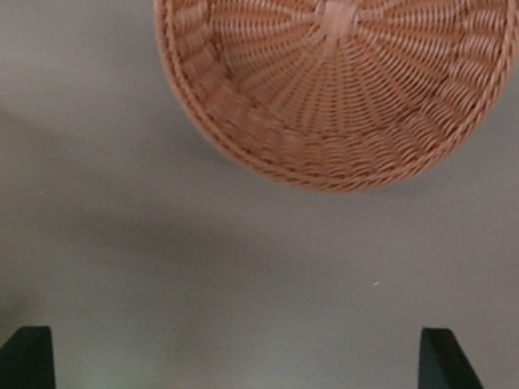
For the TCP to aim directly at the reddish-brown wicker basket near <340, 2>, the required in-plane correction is 5.9 centimeters to the right and 10.5 centimeters up.
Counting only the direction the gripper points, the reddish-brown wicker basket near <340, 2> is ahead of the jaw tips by 39.2 centimeters.
